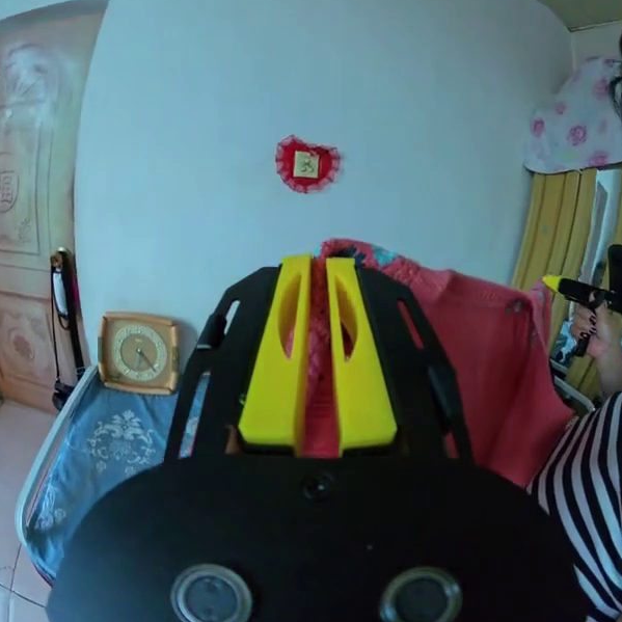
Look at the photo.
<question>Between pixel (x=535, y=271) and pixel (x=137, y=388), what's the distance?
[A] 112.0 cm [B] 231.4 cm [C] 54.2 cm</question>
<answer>[B]</answer>
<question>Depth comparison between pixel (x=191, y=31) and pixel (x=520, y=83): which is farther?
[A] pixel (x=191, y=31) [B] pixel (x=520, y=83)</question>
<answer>[B]</answer>
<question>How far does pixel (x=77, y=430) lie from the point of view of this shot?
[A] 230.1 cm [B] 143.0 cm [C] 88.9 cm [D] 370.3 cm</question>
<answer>[C]</answer>
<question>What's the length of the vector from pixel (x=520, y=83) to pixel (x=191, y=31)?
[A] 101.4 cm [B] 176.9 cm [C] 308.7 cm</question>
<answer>[B]</answer>
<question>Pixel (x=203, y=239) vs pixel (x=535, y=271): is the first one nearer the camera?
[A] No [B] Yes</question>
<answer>[B]</answer>
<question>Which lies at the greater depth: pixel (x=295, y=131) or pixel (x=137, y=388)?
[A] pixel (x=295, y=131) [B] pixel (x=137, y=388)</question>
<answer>[B]</answer>
